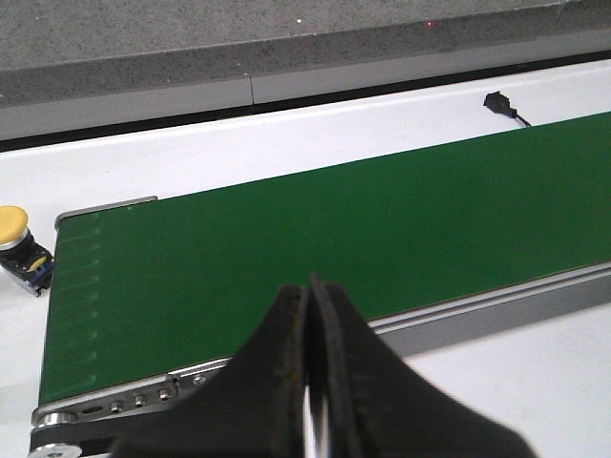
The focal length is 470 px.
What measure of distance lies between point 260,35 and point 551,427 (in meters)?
0.437

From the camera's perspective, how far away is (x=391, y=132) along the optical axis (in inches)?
21.15

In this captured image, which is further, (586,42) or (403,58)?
(586,42)

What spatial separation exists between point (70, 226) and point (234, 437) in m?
0.350

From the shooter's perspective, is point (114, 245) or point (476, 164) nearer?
point (114, 245)

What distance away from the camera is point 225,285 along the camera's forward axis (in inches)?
12.82

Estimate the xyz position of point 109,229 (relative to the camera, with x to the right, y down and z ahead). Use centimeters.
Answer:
(-15.1, 1.7, 36.0)

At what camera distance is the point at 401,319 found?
1.023 feet

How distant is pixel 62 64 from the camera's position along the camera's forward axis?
0.467m

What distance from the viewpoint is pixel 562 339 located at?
1.207 ft

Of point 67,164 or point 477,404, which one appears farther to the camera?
point 67,164

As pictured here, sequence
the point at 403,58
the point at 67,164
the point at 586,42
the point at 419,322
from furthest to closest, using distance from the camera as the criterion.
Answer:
the point at 586,42 > the point at 403,58 > the point at 67,164 > the point at 419,322

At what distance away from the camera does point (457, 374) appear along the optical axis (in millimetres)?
351

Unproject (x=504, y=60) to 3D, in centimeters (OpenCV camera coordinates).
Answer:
(25.5, -19.0, 60.8)

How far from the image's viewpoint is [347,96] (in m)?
0.586

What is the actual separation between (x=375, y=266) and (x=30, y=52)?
16.16 inches

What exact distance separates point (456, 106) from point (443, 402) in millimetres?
548

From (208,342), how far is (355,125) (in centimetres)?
33.1

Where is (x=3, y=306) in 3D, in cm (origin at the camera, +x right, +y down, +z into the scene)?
(-25.2, 8.2, 39.2)

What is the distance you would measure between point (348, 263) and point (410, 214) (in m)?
0.069

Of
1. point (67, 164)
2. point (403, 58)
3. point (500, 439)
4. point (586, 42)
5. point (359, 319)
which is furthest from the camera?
point (586, 42)

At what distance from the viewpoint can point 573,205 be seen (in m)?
0.368

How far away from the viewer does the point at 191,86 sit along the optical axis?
20.59 inches
